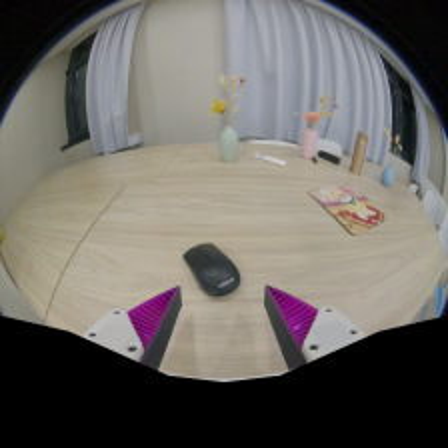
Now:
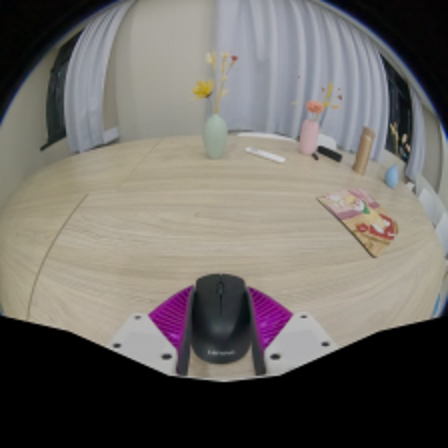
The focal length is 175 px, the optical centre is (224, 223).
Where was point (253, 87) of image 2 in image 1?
[262, 98]
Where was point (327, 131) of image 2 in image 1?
[332, 137]
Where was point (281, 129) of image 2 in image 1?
[289, 136]
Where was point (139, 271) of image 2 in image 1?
[173, 232]
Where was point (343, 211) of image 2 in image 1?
[328, 201]
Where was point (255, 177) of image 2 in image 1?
[259, 176]
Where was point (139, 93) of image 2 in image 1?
[159, 102]
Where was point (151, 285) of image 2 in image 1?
[182, 239]
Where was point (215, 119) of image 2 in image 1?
[228, 130]
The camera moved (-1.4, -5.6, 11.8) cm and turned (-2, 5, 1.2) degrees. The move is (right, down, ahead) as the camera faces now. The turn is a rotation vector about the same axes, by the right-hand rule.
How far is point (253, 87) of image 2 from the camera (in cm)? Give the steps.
In image 1: (262, 98)
Lens distortion: too large to triangulate
Depth ≈ 85.5 cm
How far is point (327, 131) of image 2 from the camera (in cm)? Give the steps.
In image 1: (332, 137)
Lens distortion: too large to triangulate
Depth ≈ 104.3 cm
